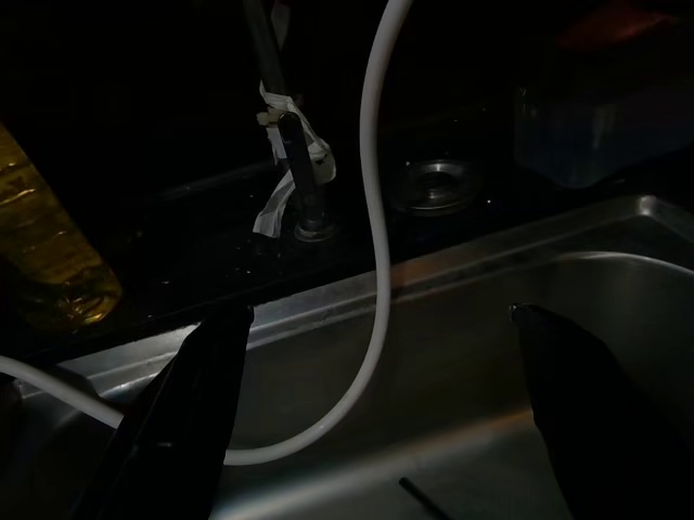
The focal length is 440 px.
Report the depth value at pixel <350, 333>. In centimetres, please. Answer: Around 34.5 centimetres.
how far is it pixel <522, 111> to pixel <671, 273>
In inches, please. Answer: Roughly 6.5 inches in a straight line.
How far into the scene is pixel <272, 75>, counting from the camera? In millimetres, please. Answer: I'd estimate 289 millimetres.
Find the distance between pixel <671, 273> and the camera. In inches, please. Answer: 12.0 inches or so.
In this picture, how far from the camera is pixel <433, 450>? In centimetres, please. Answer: Its depth is about 41.7 centimetres.
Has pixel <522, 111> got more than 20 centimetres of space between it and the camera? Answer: Yep.
